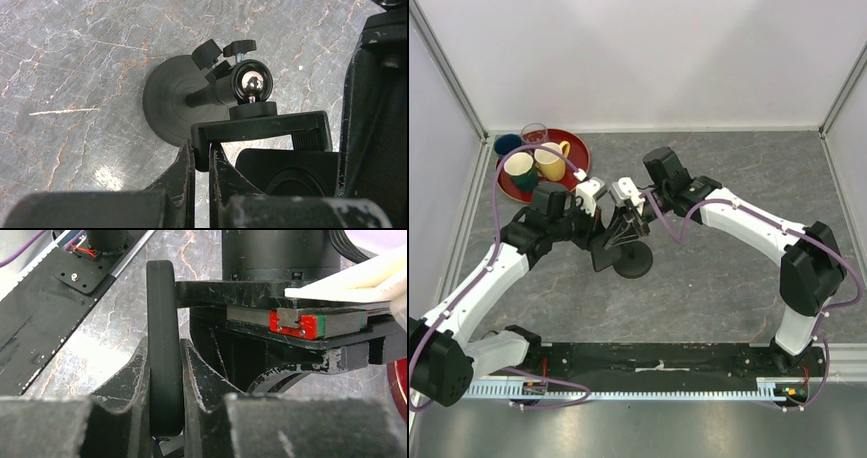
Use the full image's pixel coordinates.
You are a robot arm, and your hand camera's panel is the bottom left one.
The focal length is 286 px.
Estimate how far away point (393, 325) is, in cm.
11.1
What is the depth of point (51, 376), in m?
0.36
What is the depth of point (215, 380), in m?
0.10
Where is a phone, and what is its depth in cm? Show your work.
Position in the image: (161, 301)
Endpoints: (163, 260), (167, 435)
Size in the image = √((167 - 163)² + (435 - 260)²) = 175 px
True size ≈ 7.0 cm
Depth = focal length × true size / size in the image = 286 × 7.0 / 175 = 11.4 cm
